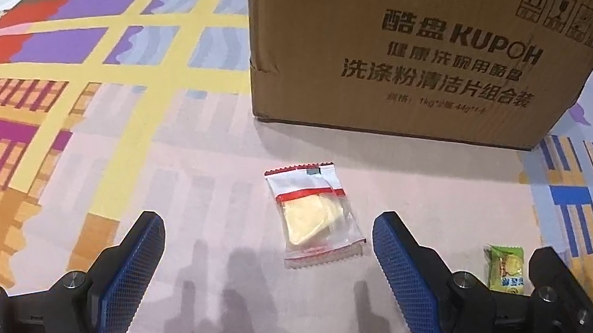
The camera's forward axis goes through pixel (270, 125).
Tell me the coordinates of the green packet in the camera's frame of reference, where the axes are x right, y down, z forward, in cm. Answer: (13.6, 7.4, 13.6)
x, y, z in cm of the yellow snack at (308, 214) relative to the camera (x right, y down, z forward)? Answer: (2.1, 4.4, 16.5)
